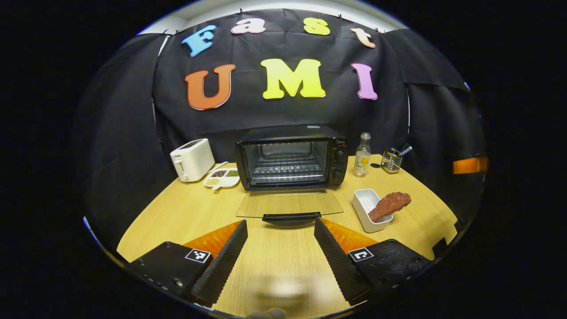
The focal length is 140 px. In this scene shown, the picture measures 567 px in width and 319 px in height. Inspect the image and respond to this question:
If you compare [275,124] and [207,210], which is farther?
[275,124]

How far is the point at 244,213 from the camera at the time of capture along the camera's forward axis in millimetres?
357

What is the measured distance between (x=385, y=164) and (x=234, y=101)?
791 millimetres

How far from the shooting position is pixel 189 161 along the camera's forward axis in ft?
1.566

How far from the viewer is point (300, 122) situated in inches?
27.06

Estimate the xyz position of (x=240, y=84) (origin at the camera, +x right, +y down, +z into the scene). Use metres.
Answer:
(-0.212, -0.453, 0.595)

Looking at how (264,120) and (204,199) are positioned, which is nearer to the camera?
(204,199)

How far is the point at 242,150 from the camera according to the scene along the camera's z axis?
38.6 cm

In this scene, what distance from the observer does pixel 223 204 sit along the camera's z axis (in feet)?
1.302

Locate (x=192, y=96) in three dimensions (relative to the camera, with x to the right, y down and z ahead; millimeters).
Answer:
(-496, -412, 580)

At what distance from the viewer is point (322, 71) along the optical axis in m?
0.587

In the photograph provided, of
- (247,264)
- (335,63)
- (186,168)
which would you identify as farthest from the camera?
(335,63)

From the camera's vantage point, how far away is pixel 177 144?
687 mm

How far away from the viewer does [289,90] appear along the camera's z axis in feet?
2.058

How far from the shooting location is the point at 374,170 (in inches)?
20.36

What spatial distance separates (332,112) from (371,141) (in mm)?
330

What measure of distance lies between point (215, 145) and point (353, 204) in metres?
0.704

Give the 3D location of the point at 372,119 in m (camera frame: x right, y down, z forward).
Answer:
(0.540, -0.297, 0.691)

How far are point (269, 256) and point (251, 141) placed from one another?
1.053ft

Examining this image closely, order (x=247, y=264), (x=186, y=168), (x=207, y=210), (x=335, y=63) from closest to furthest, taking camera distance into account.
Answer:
(x=247, y=264) → (x=207, y=210) → (x=186, y=168) → (x=335, y=63)

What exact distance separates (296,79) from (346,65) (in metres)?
0.332

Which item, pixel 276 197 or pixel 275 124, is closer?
pixel 276 197

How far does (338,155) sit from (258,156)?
31.8 cm
